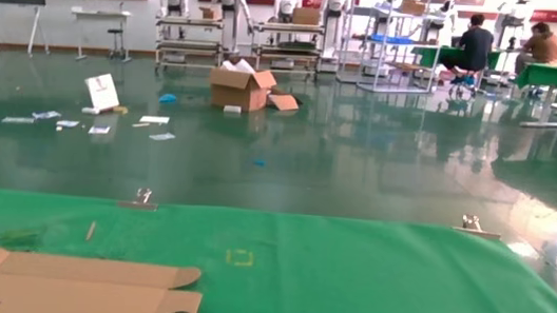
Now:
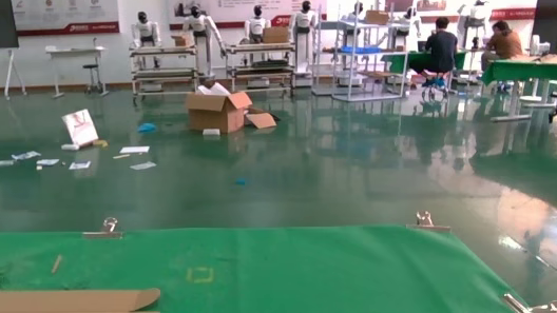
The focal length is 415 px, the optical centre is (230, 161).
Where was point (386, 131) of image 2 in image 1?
[408, 125]
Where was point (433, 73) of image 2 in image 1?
[463, 70]
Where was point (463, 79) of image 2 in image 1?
[493, 80]
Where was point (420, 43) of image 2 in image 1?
[454, 38]
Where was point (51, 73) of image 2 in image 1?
[75, 34]
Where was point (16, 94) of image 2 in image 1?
[39, 52]
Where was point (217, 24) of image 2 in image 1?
[247, 0]
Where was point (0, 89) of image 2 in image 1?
[24, 45]
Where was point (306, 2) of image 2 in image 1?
out of view
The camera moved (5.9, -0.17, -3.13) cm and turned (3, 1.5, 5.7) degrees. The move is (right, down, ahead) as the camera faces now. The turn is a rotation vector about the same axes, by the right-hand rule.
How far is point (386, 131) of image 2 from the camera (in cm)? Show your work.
Match in image 1: (408, 125)
Lens distortion: small
With the camera's turn undone = (408, 125) rotated by (-3, -1.5, -5.7) degrees = (391, 130)
Shift in x = 391 - 386 = 5 px, too small to triangulate
Depth ≈ 479.0 cm
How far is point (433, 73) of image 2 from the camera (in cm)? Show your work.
Match in image 1: (463, 70)
Lens distortion: small
With the camera's turn undone = (463, 70) rotated by (-3, -1.5, -5.7) degrees = (438, 72)
Shift in x = 438 - 433 = 5 px, too small to triangulate
Depth ≈ 606.2 cm
